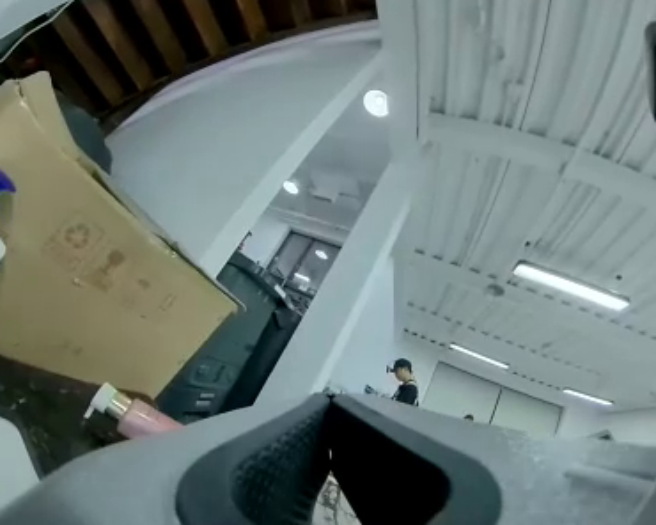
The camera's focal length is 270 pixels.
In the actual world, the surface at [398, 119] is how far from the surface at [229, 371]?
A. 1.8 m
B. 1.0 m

A.

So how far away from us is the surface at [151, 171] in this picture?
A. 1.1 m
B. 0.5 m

A.

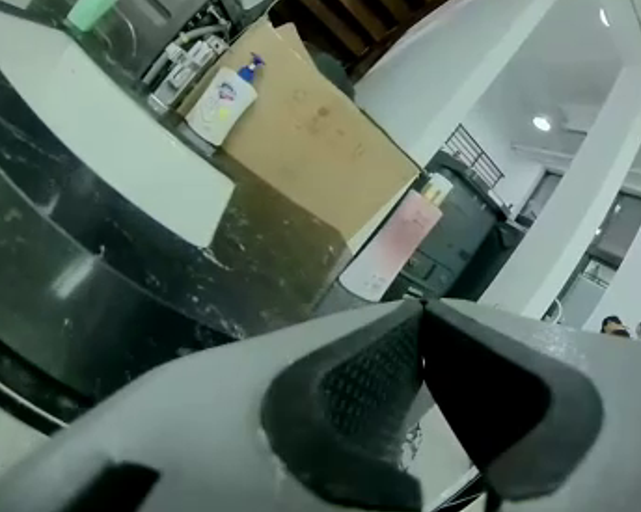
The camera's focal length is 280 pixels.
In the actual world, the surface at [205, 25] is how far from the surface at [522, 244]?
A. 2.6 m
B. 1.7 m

B.

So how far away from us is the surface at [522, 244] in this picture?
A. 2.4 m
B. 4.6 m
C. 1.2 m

C.

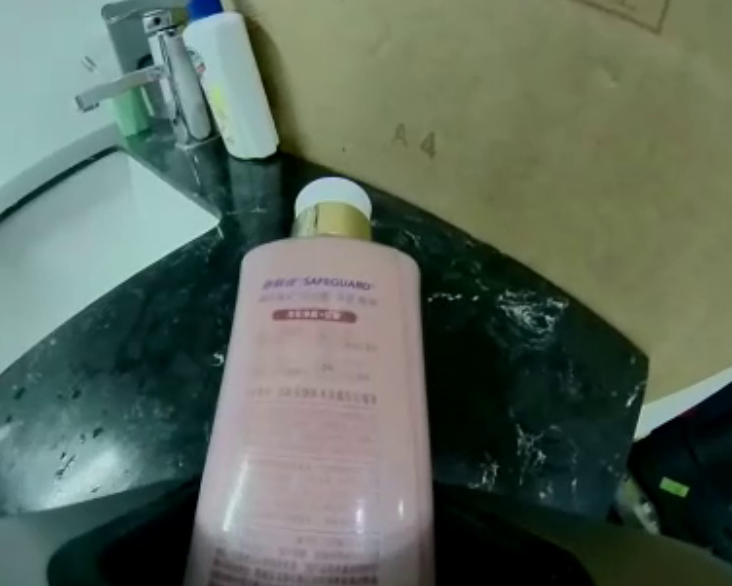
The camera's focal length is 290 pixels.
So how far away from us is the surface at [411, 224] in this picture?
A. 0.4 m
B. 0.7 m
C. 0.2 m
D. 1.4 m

C.

